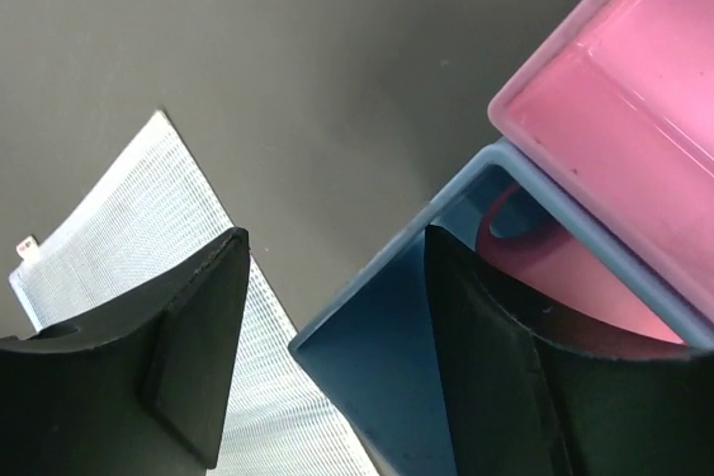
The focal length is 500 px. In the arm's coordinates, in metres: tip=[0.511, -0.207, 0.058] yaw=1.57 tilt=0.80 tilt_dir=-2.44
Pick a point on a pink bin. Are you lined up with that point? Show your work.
Pink bin: pixel (619, 104)
Where the gripper would land if lowered vertically: (383, 208)
Error right in the picture ~ 0.067 m
Error up in the picture ~ 0.043 m
Picture right, in the arm's axes = (cos(yaw), sin(yaw)) = (cos(1.57), sin(1.57)) = (0.001, 1.000)
Picture up, in the arm's axes = (-sin(yaw), cos(yaw)) = (-1.000, 0.001)
Move = error right * picture right + error up * picture up = 0.067 * (0.001, 1.000) + 0.043 * (-1.000, 0.001) = (-0.043, 0.067) m
New position = tip + move = (0.511, -0.207) + (-0.043, 0.067) = (0.468, -0.140) m
Length of the move = sqrt((-0.043)**2 + 0.067**2) = 0.080 m
Lined up (within 0.02 m)? 0.080 >= 0.02, so no
